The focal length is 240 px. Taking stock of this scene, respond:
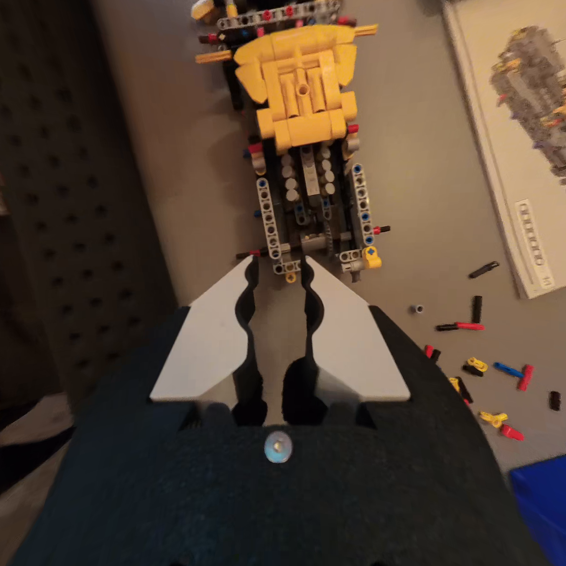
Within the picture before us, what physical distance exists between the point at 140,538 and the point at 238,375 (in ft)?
0.12

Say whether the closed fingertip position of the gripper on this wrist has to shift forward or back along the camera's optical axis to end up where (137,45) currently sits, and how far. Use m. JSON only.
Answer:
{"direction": "forward", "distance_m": 0.038}

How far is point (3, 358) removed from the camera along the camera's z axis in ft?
0.85

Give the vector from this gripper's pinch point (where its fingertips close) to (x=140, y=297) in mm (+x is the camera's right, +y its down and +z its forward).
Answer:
(-108, 26, 29)

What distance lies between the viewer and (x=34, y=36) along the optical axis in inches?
6.65

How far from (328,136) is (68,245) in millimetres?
198

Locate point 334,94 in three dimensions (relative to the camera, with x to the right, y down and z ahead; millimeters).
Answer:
(29, -106, 134)

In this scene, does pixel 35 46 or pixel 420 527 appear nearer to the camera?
pixel 420 527

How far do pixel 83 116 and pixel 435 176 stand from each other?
27.9cm

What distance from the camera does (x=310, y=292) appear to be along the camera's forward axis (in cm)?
10.3

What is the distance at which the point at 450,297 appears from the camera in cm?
20.8

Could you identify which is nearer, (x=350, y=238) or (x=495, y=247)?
(x=350, y=238)

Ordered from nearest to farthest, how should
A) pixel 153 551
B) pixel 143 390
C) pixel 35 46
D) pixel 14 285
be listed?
pixel 153 551
pixel 143 390
pixel 35 46
pixel 14 285

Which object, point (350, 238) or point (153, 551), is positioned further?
point (350, 238)

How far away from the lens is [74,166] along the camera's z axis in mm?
175

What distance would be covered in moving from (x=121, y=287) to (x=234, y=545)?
0.611 feet

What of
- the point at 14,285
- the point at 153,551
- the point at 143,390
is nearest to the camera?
the point at 153,551

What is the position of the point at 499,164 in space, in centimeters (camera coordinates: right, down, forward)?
(18.4, -10.1, 20.2)

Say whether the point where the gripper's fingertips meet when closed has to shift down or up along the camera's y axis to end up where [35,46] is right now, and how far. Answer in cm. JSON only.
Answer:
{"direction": "up", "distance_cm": 15.4}

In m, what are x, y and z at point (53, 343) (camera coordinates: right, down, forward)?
(-0.173, 0.046, 0.179)

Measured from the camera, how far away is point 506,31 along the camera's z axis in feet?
0.64

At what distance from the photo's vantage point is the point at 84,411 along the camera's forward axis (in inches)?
7.10

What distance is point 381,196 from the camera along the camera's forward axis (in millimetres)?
203

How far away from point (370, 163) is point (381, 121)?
0.04 metres

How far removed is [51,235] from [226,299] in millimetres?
172

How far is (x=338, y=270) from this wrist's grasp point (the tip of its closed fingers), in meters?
0.07

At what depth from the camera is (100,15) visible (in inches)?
7.41
